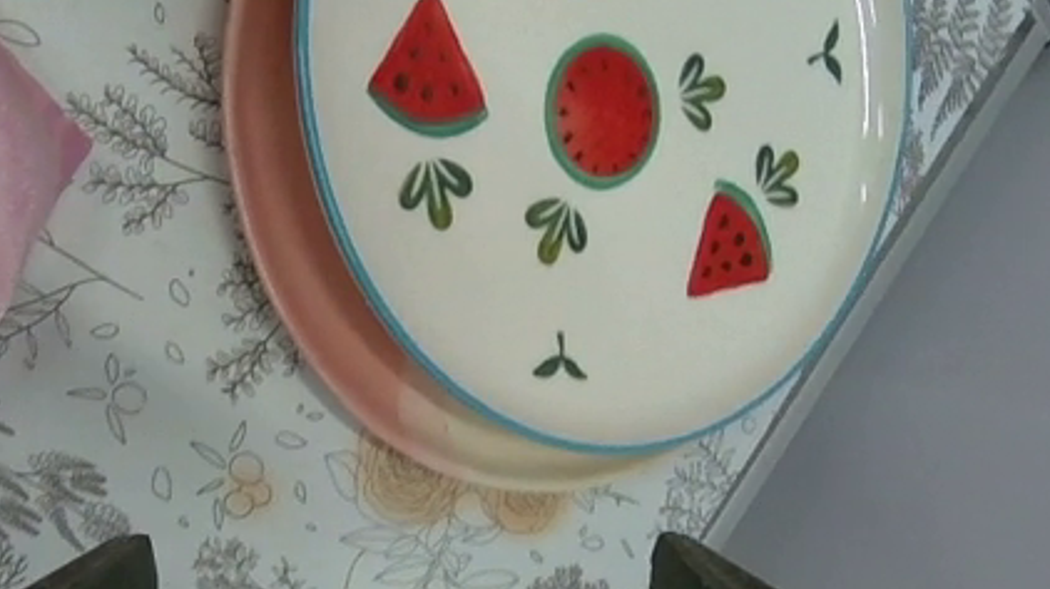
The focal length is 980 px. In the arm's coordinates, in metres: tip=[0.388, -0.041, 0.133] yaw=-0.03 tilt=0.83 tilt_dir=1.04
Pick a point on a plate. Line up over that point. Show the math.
Plate: at (603, 70)
Going straight down, the gripper lands at: (190, 436)
Offset right in the picture ~ 0.112 m
Offset up in the picture ~ 0.098 m
Picture right, in the arm's axes = (cos(yaw), sin(yaw)) = (cos(-0.03), sin(-0.03)) = (1.000, -0.030)
Picture up, in the arm's axes = (-sin(yaw), cos(yaw)) = (0.030, 1.000)
Move = offset right * picture right + offset up * picture up = 0.112 * (1.000, -0.030) + 0.098 * (0.030, 1.000) = (0.115, 0.095) m
Goal = tip + move = (0.388, -0.041) + (0.115, 0.095) = (0.503, 0.054) m
Distance to move = sqrt(0.115**2 + 0.095**2) = 0.149 m
Lined up before the move (within 0.02 m)? 0.149 >= 0.02, so no
